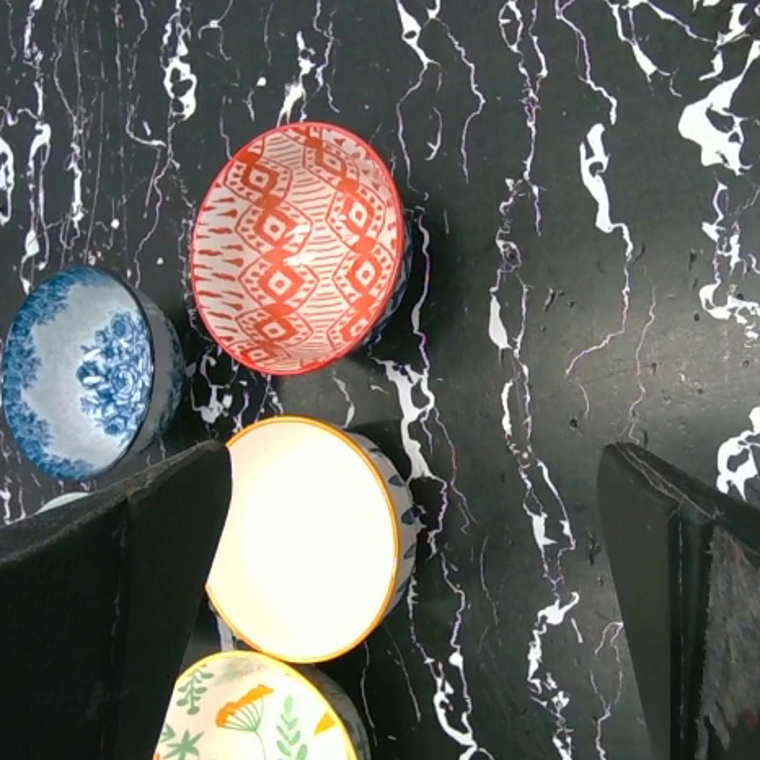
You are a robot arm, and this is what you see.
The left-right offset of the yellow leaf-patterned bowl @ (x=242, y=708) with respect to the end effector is 102 mm left.
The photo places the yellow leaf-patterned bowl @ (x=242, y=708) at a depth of 341 mm.
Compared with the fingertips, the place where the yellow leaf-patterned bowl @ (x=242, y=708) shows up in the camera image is lower.
